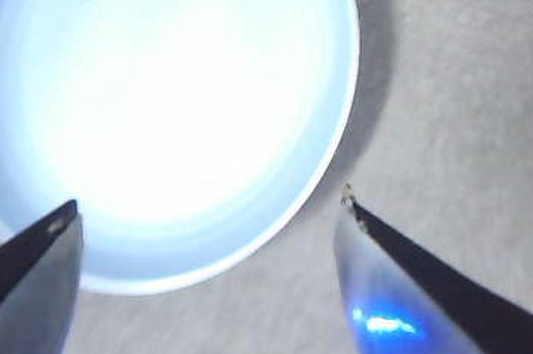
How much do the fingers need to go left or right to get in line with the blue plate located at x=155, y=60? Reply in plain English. The sideways correction needed to align the end effector with the blue plate located at x=155, y=60 is 0.026 meters to the left.
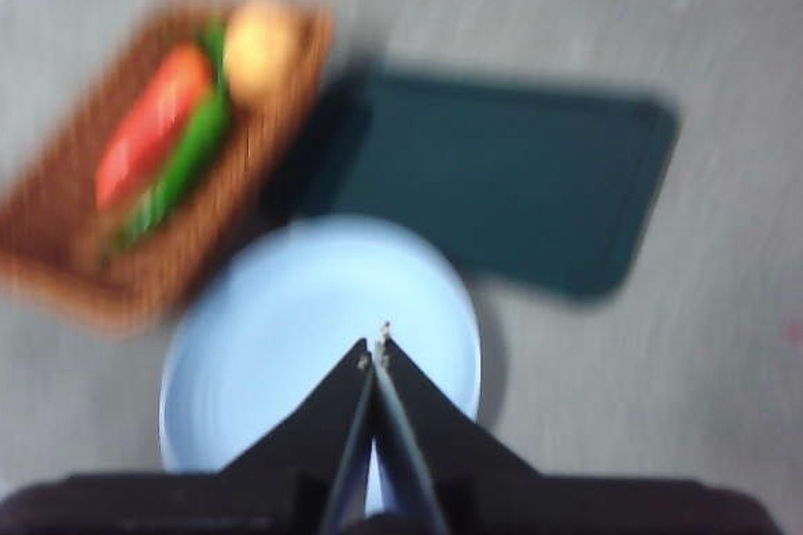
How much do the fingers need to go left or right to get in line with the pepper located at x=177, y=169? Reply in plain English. The sideways correction needed to align the end effector with the pepper located at x=177, y=169 is 0.153 meters to the left.
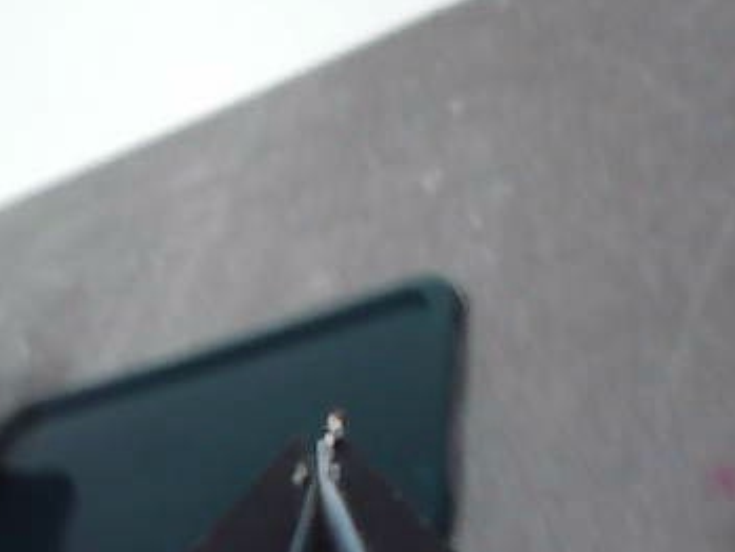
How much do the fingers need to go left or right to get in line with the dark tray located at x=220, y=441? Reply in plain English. The sideways correction needed to align the end effector with the dark tray located at x=220, y=441 is 0.042 meters to the left.
